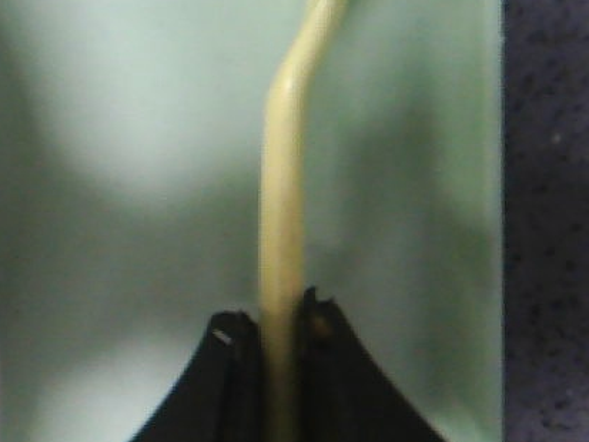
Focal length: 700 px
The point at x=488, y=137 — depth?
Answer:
It's roughly 5.1 in from the lens.
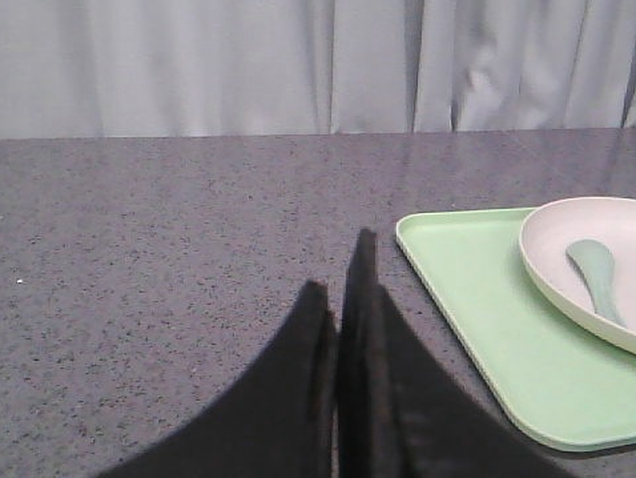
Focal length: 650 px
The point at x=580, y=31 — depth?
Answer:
It's roughly 31.9 in from the lens.
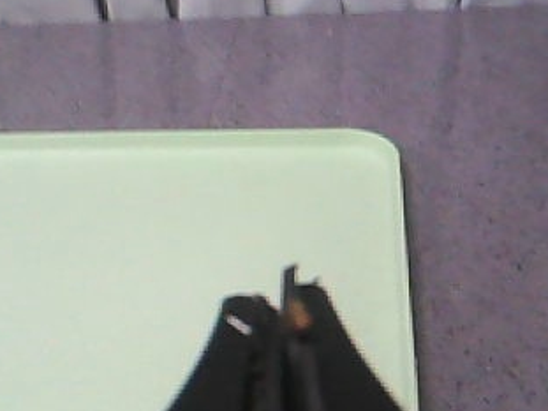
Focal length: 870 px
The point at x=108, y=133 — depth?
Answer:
It's roughly 22.4 in from the lens.
